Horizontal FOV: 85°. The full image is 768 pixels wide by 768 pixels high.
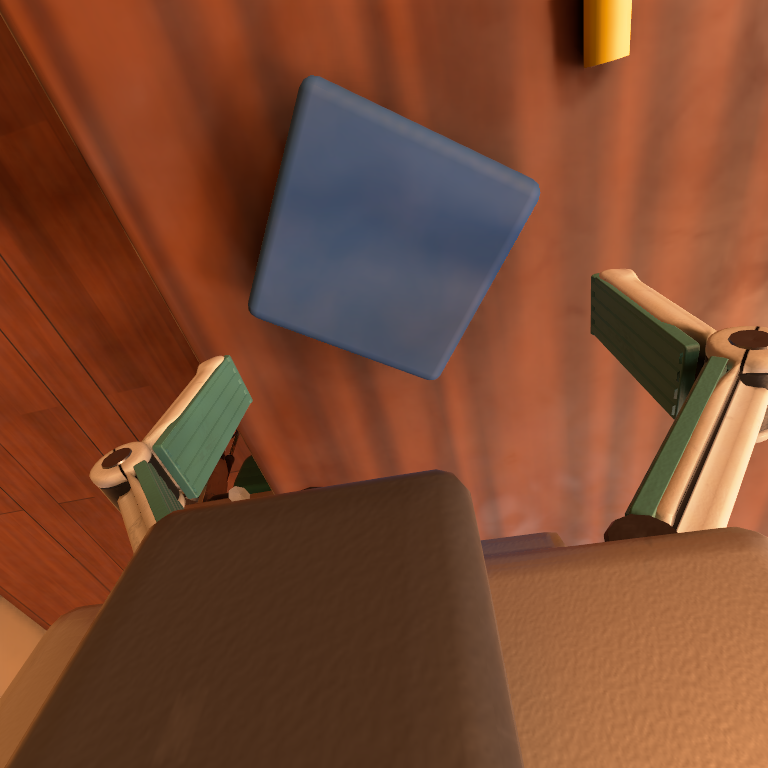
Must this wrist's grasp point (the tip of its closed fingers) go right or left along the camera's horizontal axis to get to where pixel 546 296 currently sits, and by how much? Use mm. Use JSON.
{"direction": "right", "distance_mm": 77}

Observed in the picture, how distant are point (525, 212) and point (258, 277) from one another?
11.5 centimetres

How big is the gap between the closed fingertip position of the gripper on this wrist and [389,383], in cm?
8.3

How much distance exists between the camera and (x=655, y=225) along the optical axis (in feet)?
0.657

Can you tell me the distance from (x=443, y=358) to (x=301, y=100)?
0.390 ft

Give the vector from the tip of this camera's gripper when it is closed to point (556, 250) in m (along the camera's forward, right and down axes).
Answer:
(0.036, 0.077, -0.049)

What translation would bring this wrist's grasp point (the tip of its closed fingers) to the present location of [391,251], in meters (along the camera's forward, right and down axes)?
(0.004, -0.005, -0.039)

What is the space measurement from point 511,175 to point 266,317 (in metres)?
0.119

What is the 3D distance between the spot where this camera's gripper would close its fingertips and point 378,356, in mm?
34

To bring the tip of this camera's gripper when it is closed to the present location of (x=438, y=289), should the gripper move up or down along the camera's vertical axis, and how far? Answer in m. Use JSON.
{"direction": "up", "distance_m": 0.025}

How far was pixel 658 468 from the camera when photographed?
0.253ft

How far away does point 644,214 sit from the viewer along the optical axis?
198mm

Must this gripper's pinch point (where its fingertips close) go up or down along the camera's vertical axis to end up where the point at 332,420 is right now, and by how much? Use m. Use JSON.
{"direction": "down", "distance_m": 0.040}

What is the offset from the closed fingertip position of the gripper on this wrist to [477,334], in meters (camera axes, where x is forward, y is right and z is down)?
(0.062, 0.044, -0.011)

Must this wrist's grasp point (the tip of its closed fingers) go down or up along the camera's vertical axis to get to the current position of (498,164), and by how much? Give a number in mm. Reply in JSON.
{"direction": "up", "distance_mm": 67}

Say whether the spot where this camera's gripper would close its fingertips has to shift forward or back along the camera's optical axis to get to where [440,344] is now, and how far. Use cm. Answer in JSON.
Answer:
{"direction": "forward", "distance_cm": 2.7}

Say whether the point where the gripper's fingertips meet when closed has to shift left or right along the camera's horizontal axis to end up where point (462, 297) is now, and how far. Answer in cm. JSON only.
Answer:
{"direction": "right", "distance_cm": 2.6}

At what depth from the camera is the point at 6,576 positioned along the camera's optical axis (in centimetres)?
175.2

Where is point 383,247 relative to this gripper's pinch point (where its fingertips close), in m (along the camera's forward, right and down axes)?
(0.003, -0.009, -0.040)

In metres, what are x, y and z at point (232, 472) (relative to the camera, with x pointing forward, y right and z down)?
(1.385, -0.500, 0.292)
